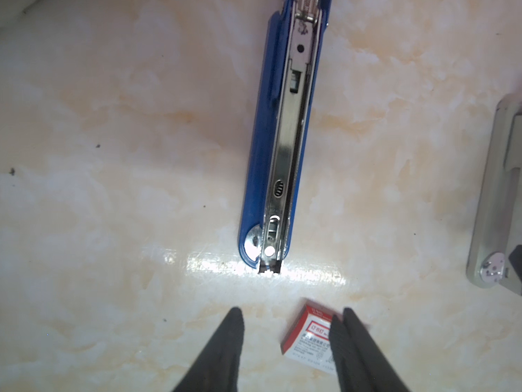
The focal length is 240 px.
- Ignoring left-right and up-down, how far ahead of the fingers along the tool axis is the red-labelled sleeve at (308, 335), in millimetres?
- 54 millimetres
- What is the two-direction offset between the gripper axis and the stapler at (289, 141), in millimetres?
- Right 2 millimetres and up 49 millimetres
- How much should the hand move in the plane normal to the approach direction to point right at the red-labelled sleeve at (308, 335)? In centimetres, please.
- Right 1.6 centimetres and down 9.1 centimetres
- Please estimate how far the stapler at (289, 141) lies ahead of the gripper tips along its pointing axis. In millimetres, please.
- 68 millimetres
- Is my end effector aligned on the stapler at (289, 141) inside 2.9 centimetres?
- No
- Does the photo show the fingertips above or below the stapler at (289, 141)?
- Below
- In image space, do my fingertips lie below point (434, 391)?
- No
